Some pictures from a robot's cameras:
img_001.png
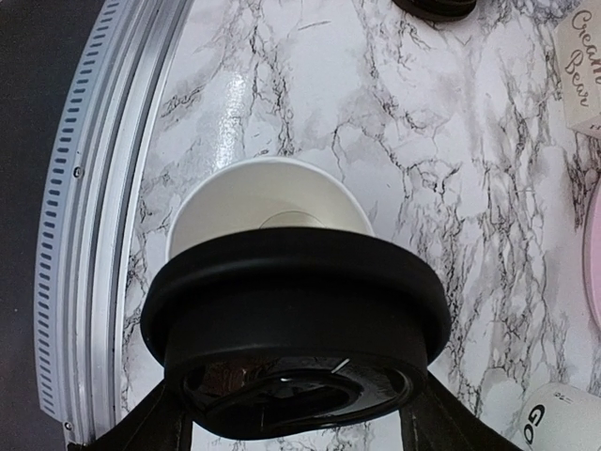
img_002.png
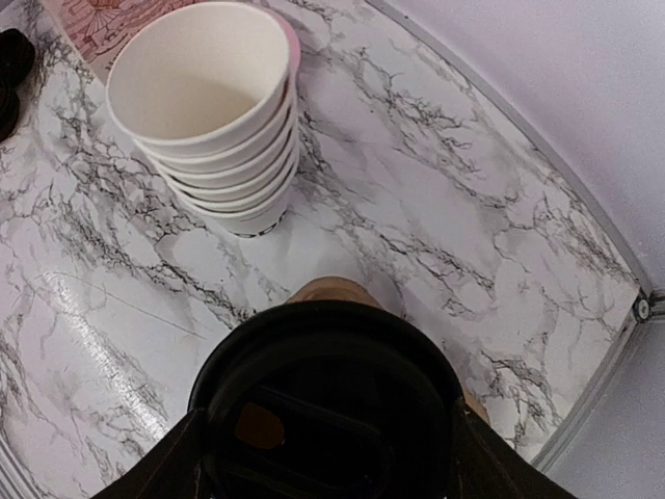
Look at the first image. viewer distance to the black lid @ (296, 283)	6cm
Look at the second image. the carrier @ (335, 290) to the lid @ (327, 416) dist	18cm
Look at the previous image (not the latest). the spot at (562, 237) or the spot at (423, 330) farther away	the spot at (562, 237)
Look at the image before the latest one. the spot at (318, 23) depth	24cm
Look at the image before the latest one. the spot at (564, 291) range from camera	21cm
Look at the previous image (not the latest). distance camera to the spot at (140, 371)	24cm
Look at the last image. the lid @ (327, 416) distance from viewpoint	9cm
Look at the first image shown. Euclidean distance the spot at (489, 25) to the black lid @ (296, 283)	32cm
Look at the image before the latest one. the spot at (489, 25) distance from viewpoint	23cm
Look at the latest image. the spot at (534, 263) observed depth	33cm
